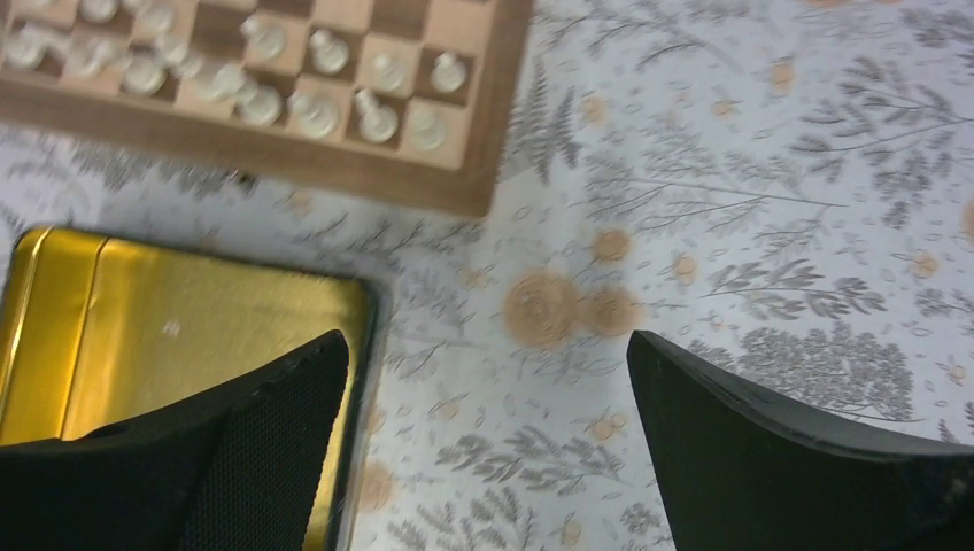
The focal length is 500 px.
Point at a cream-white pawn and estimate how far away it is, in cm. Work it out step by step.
Pixel: (330, 48)
Endpoints: (311, 52), (349, 52)
Size in pixels = 349 − 311 = 38 px
Real size ≈ 2.0 cm
Depth = focal length × real size / size in pixels = 500 × 2.0 / 38 = 26.3 cm
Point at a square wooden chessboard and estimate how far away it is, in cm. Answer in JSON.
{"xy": [170, 123], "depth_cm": 26.4}
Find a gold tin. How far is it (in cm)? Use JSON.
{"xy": [140, 321], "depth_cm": 28.0}
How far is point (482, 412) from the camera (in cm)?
28.7
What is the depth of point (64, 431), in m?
0.277
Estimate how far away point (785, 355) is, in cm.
29.1
